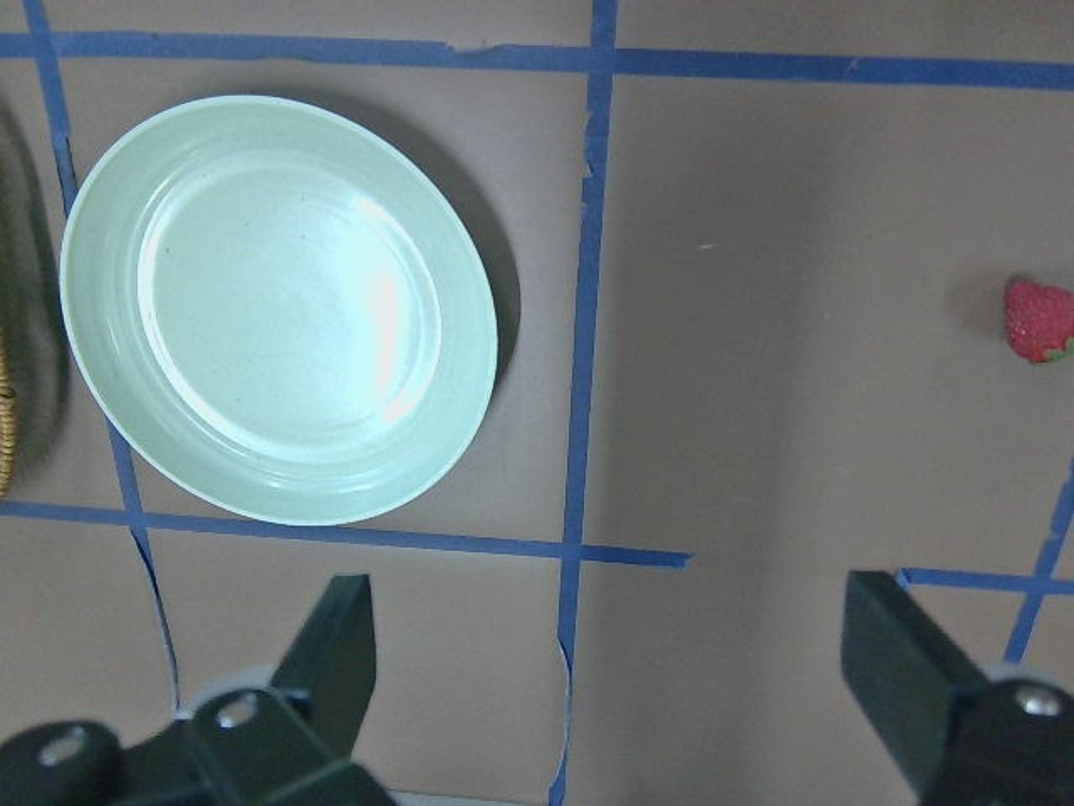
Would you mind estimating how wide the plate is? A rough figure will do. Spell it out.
One hundred ninety-six millimetres.
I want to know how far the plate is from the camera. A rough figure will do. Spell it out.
Three hundred sixty-five millimetres.
